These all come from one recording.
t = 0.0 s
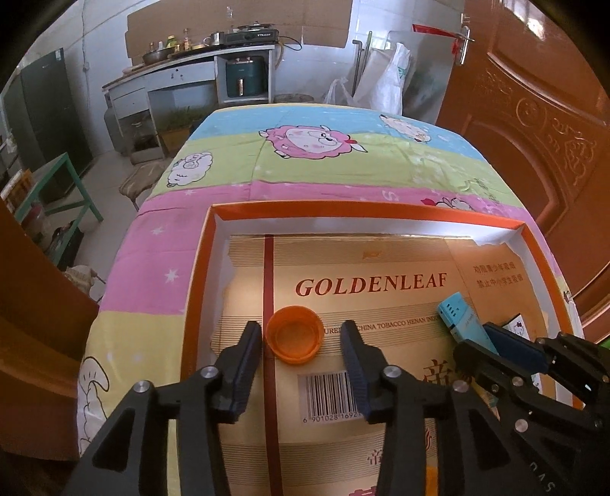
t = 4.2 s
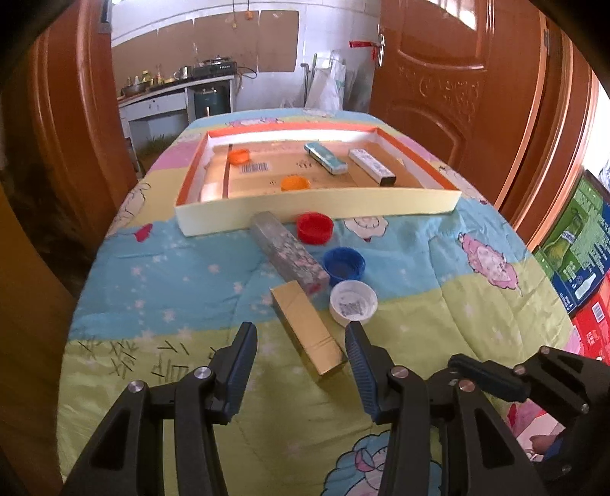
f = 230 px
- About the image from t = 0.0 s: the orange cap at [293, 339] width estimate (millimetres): 30
